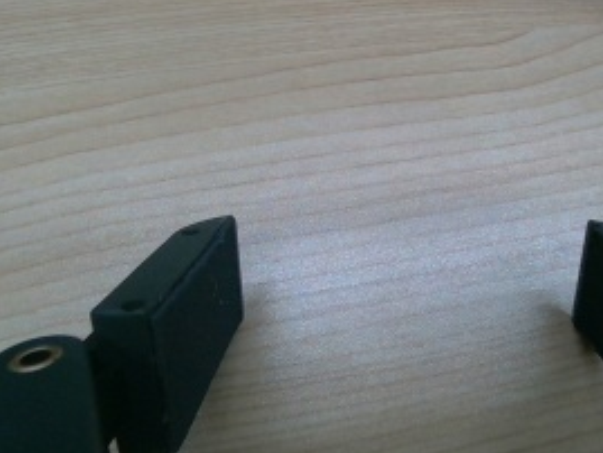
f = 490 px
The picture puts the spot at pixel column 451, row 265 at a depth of 11.1 cm.
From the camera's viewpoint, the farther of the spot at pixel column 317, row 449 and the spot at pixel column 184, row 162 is the spot at pixel column 184, row 162.
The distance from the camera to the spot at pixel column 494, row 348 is 10.1 cm.
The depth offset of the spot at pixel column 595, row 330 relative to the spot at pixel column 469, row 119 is -4.5 cm.
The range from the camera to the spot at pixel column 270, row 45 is 15.0 cm.
